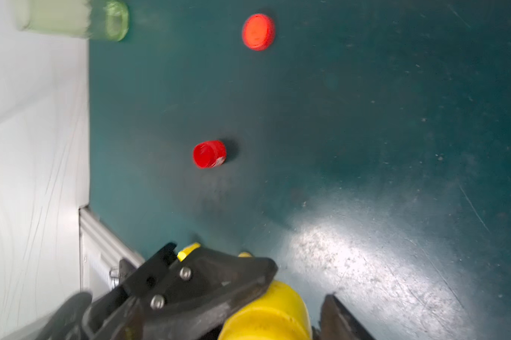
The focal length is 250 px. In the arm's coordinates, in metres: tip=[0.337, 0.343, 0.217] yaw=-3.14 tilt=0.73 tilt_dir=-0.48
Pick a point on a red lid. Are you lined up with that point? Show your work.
Red lid: pixel (258, 31)
Where the gripper would land, going straight down: (353, 197)
Offset right in the image: about -0.104 m
Offset up in the image: about 0.161 m
Image right, in the arm's axes = (cos(yaw), sin(yaw)) = (cos(-3.14), sin(-3.14)) = (-1.000, -0.002)
Image up, in the arm's axes = (-sin(yaw), cos(yaw)) = (0.002, -1.000)
Move = offset right * image right + offset up * image up = -0.104 * (-1.000, -0.002) + 0.161 * (0.002, -1.000) = (0.104, -0.161) m
Goal = tip + move = (0.337, 0.343) + (0.104, -0.161) = (0.441, 0.182) m
Length of the move = sqrt(0.104^2 + (-0.161)^2) = 0.192 m
Lined up (within 0.02 m)? 0.192 >= 0.02, so no
